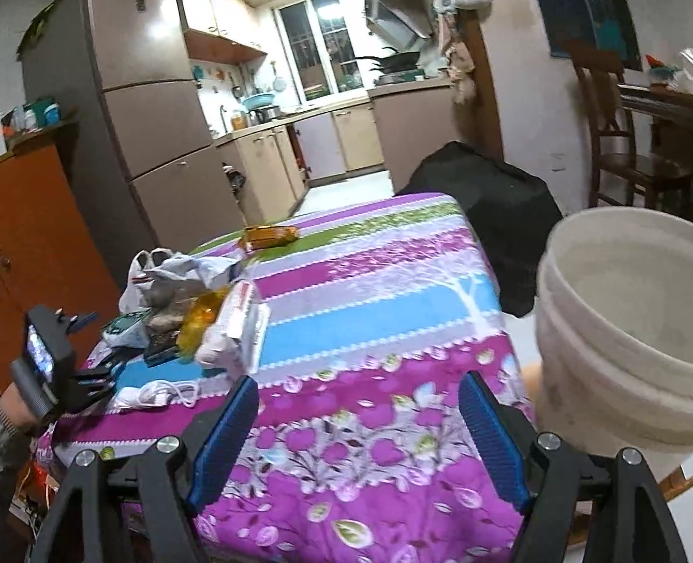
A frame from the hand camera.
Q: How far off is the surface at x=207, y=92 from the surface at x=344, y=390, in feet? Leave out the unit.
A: 10
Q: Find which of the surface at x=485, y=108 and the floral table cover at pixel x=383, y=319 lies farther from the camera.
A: surface at x=485, y=108
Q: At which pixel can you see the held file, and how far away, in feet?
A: held file not found
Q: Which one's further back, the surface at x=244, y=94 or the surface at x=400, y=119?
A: surface at x=244, y=94
